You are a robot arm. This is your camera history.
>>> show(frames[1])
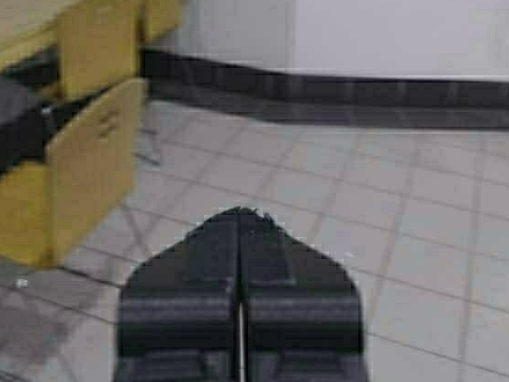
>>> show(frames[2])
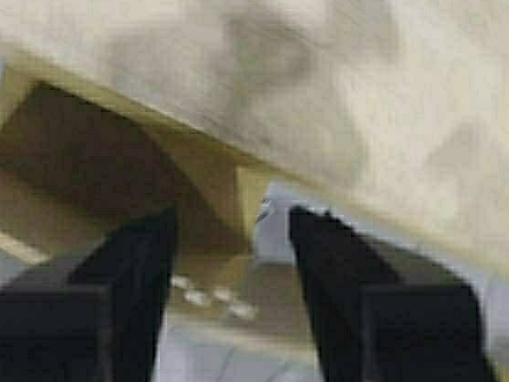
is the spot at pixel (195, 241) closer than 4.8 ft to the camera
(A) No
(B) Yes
B
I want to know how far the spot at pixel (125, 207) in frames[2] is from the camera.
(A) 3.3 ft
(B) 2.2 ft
B
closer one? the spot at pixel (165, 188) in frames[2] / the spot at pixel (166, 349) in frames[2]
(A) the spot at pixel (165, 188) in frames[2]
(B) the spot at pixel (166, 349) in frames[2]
A
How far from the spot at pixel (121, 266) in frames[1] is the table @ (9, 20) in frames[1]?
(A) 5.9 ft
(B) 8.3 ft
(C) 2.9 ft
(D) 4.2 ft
C
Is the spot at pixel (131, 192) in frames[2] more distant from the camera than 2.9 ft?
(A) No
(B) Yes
A
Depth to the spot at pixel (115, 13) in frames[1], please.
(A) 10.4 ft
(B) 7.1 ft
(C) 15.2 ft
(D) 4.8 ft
B
